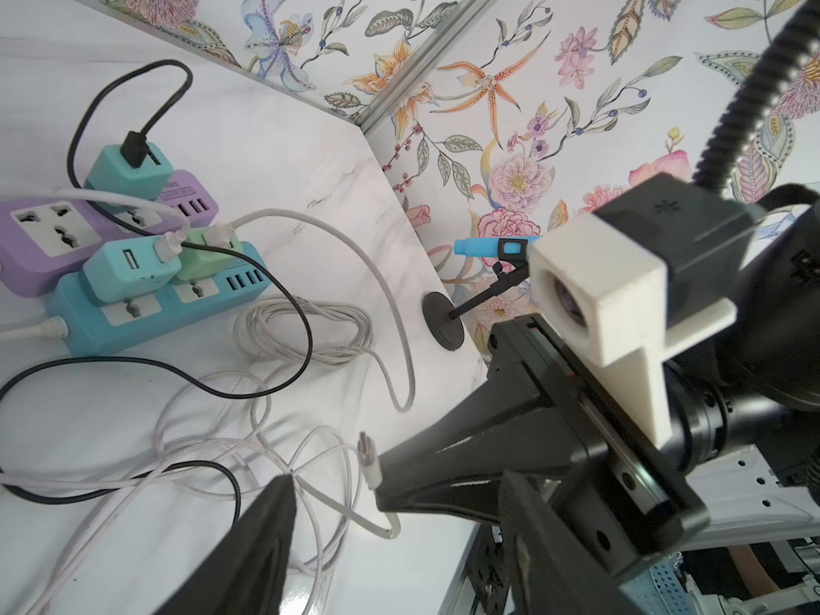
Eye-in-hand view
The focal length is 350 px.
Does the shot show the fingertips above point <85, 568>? Yes.
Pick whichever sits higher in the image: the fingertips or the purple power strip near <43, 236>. The purple power strip near <43, 236> is higher in the image.
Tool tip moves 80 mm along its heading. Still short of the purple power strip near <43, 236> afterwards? yes
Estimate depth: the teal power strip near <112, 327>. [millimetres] It's 228 mm away.
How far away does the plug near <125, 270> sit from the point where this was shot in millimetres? Close to 207 mm.
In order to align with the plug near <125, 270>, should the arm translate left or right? That's left.
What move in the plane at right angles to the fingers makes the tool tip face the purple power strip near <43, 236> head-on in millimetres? Move 228 mm to the left and 23 mm up to align with the purple power strip near <43, 236>.
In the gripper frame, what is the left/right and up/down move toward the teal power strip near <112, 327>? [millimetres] Aligning the claw with the teal power strip near <112, 327> in the tool frame takes 190 mm to the left and 30 mm down.
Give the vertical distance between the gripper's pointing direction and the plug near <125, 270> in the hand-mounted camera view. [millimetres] Nudge it 9 mm up.
